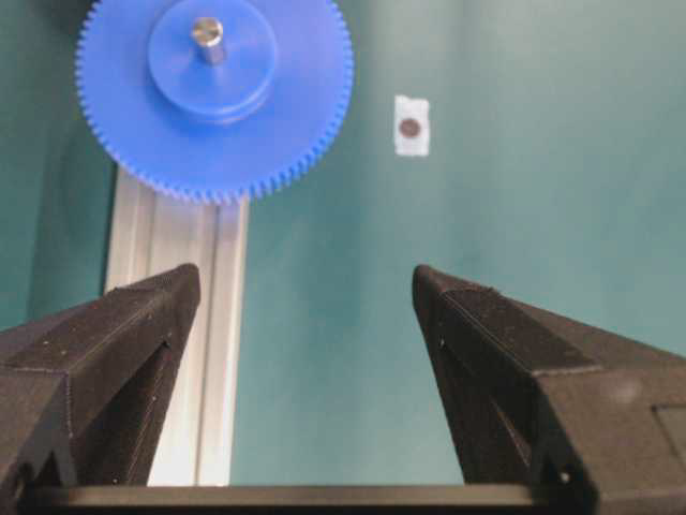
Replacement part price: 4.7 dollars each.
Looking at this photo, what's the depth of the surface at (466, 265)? About 13.7 inches
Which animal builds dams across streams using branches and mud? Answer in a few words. The beaver
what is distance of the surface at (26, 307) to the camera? About 13.1 inches
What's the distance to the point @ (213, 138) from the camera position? About 11.8 inches
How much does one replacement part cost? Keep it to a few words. 4.7 dollars
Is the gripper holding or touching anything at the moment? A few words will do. Nothing, its jaws are open and empty
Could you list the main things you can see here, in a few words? Blue gear, metal rail, white patch with dark dot, gripper fingers
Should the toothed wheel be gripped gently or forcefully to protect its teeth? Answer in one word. Gently
